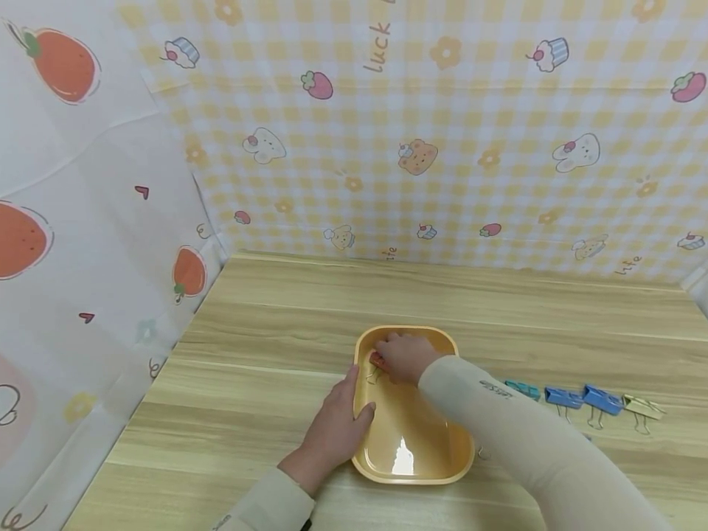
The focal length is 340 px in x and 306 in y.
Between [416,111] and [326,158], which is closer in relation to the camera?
[416,111]

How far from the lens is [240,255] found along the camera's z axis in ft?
2.610

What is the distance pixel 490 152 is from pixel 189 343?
0.627 meters

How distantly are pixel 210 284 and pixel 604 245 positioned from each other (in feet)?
2.644

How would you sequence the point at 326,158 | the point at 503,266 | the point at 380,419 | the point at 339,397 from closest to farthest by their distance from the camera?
the point at 339,397
the point at 380,419
the point at 326,158
the point at 503,266

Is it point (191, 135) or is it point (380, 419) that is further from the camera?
point (191, 135)

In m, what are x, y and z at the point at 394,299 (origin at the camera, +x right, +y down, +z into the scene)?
(0.083, 0.076, 0.685)

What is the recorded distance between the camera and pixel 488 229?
0.660 m

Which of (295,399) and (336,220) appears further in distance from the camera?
(336,220)

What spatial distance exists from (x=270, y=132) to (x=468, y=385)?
511 millimetres

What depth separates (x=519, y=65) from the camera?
442 millimetres

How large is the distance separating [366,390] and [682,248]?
685 mm

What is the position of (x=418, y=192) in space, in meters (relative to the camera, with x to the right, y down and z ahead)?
(0.118, -0.147, 0.620)

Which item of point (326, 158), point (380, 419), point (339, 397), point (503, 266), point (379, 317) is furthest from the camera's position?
point (503, 266)

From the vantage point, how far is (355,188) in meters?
0.633

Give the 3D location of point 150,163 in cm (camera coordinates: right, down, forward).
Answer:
(-31.1, -17.3, 55.2)

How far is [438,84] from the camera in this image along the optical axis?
476mm

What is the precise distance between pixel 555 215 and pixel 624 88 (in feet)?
0.787

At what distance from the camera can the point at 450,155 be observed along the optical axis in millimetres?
552

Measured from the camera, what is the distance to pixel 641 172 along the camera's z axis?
1.759 ft

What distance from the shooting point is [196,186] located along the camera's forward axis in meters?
0.655

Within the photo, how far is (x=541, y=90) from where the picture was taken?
0.460 m

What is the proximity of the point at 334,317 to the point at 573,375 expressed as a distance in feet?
1.418
